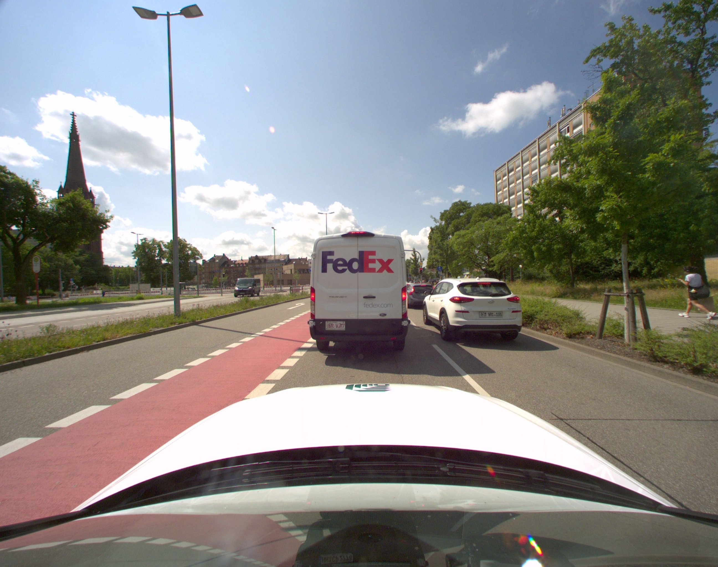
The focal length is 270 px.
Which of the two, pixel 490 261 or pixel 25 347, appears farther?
pixel 490 261

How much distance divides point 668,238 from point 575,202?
12.7m

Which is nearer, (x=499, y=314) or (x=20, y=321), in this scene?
(x=499, y=314)

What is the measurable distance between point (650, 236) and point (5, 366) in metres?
23.0

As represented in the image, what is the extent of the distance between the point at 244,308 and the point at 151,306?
12.9 m

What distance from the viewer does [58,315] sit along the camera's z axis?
1646cm

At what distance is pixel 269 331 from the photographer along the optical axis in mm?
8684

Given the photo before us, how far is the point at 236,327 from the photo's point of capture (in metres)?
9.35

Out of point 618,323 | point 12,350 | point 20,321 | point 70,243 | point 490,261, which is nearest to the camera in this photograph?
point 12,350

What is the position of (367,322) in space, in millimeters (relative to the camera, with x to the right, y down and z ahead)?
(62, 782, 5210)

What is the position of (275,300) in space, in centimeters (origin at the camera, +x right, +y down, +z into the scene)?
(-679, 140, 2065)

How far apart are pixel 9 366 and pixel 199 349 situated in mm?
2935

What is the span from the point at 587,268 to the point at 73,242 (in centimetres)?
4843

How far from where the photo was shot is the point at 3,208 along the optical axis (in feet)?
65.8

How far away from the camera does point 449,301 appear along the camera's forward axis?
678 centimetres

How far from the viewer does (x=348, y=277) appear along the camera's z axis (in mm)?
5363

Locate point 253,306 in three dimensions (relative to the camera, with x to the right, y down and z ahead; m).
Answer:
(-6.47, 1.44, 15.71)

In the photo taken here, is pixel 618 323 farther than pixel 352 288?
Yes

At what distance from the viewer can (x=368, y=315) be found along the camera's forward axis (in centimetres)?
522

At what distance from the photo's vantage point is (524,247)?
17714mm

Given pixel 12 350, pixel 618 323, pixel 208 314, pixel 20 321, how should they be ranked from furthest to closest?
pixel 20 321 → pixel 208 314 → pixel 618 323 → pixel 12 350

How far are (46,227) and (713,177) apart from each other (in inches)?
1410

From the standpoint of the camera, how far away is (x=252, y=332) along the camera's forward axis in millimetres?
8429
